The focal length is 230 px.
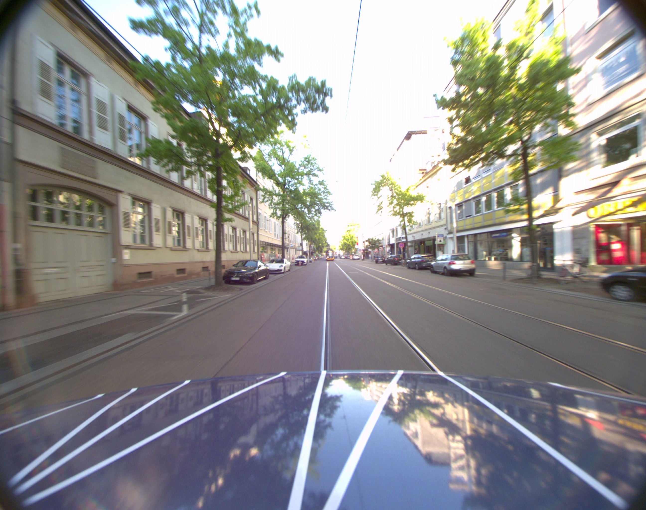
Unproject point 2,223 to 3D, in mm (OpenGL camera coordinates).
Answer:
(-9352, 1000, -6587)

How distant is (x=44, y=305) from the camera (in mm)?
7781

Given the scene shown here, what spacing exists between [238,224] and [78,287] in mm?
15973

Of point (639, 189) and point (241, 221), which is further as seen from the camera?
point (241, 221)

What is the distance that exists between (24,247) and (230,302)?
20.8 ft

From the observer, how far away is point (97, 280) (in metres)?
9.68

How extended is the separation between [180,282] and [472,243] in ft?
81.7

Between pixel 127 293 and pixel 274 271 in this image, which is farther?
pixel 274 271

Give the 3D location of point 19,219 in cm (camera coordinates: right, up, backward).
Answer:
(-943, 118, -702)

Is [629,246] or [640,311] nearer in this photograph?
[640,311]

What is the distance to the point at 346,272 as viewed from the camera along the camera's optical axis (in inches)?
817

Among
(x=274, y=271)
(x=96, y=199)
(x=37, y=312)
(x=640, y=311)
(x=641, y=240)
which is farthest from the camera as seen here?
(x=274, y=271)

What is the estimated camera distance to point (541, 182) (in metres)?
14.2

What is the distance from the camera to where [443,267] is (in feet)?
50.3

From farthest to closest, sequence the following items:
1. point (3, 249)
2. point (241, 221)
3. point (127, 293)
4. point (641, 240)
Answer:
1. point (241, 221)
2. point (641, 240)
3. point (127, 293)
4. point (3, 249)

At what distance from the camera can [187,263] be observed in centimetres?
1525

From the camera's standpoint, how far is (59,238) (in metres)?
8.36

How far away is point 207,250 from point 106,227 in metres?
7.89

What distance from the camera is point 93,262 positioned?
9.52 meters

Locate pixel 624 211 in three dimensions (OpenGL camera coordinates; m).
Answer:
(13.59, 2.07, -10.28)

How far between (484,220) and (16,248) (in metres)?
26.4

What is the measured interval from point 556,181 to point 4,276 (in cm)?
2444

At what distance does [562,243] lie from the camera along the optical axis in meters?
13.1
